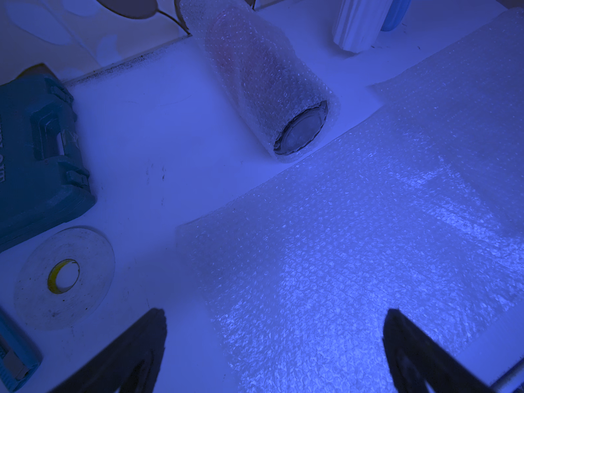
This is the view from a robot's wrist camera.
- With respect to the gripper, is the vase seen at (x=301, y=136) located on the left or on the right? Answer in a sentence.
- To grasp the vase seen at (x=301, y=136), the jaws have to slide right.
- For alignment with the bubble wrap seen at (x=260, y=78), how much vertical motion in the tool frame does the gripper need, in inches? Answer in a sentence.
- The up/down offset of the bubble wrap seen at (x=260, y=78) from the tool axis, in the gripper's frame, is 3.4 in up.
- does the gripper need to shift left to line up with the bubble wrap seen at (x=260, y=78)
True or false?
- True
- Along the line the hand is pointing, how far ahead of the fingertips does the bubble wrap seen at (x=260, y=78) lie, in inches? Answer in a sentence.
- For the fingertips to be even with the bubble wrap seen at (x=260, y=78), the arm must advance 10.6 in.
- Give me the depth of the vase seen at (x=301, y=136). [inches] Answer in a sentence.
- By my estimate, the vase seen at (x=301, y=136) is 12.6 in from the camera.
